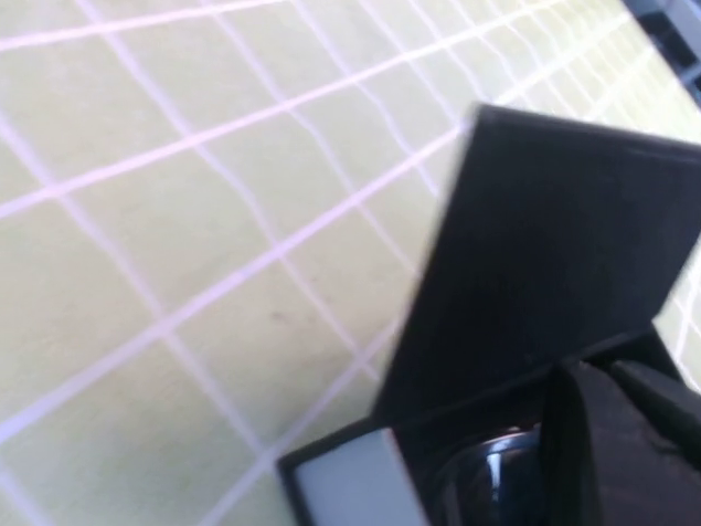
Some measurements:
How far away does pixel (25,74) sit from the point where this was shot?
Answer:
Close to 164 mm.
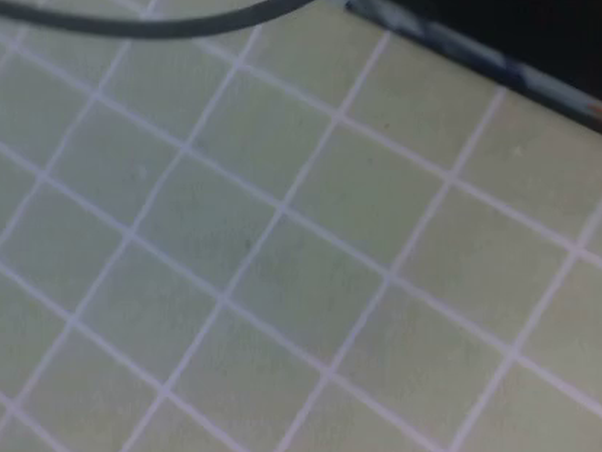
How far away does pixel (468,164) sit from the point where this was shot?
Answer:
Close to 308 mm.
